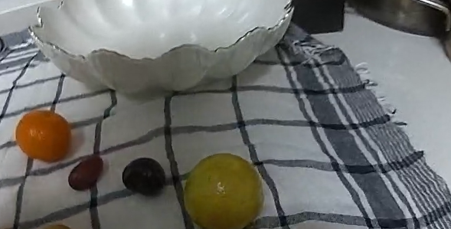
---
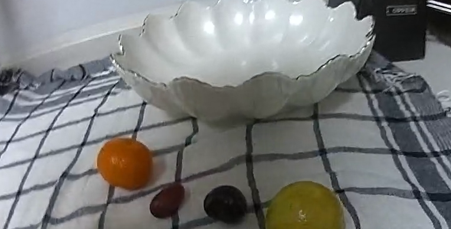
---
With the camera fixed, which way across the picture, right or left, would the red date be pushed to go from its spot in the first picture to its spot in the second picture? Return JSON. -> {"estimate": "right"}
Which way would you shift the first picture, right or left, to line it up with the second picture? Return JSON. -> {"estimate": "right"}
